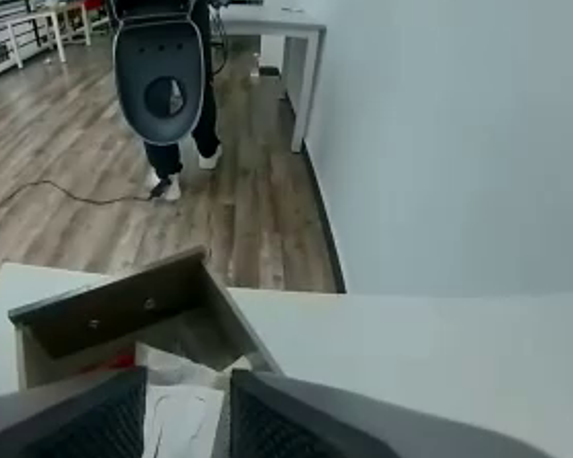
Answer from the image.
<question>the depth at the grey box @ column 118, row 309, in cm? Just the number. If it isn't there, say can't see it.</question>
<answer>15</answer>
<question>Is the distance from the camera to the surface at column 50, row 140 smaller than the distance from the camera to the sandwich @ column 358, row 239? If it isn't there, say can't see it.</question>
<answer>can't see it</answer>
